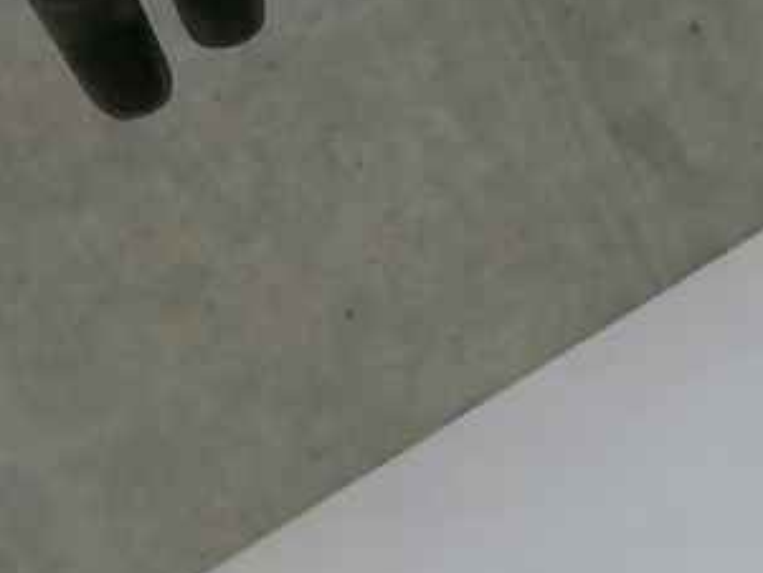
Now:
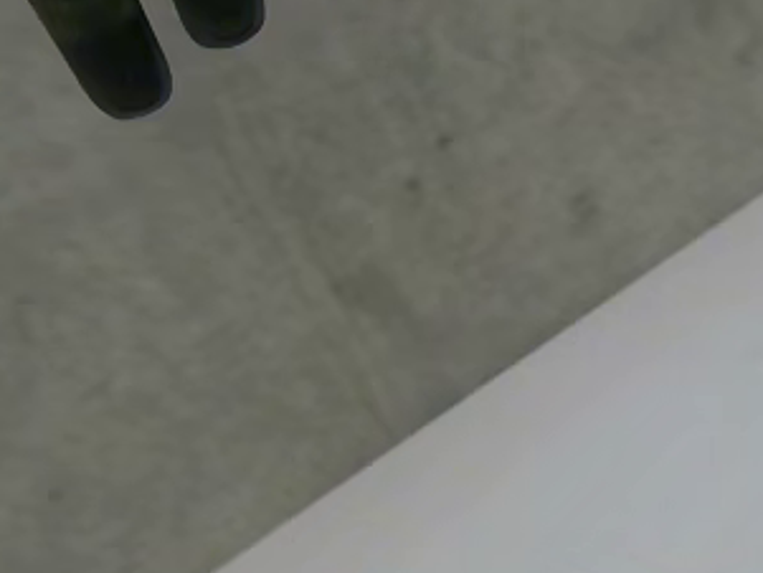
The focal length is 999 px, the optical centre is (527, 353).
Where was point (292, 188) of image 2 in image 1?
[579, 28]
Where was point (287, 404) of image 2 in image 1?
[562, 243]
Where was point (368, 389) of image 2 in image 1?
[638, 234]
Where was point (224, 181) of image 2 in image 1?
[515, 17]
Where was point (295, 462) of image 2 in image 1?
[566, 301]
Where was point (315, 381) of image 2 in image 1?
[589, 222]
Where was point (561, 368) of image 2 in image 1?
out of view
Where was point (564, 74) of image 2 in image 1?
out of view
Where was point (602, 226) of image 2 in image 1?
out of view
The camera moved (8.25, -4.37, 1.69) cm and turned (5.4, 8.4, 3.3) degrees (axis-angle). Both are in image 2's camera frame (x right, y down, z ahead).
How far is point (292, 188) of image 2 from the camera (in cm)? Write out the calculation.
Match in image 1: (579, 28)
Lens distortion: small
Corrected for the turn = (579, 28) rotated by (-5.4, -8.4, -3.3) degrees = (417, 130)
Parallax in x = 417 − 292 = 125 px
Pixels from centre = 417 − 527 = -110 px
Depth = (focal length × move right − pixels from centre × move ahead) / parallax = (999 × 8.25 − (-110) × 1.69) / 125 = (8241.75 − (-185.9)) / 125 = 8427.65 / 125 = 67.4 cm
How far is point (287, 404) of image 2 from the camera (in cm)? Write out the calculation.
Match in image 1: (562, 243)
Lens distortion: small
Corrected for the turn = (562, 243) rotated by (-5.4, -8.4, -3.3) degrees = (412, 340)
Parallax in x = 412 − 287 = 125 px
Pixels from centre = 412 − 527 = -115 px
Depth = (focal length × move right − pixels from centre × move ahead) / parallax = (999 × 8.25 − (-115) × 1.69) / 125 = (8241.75 − (-194.35)) / 125 = 8436.1 / 125 = 67.5 cm
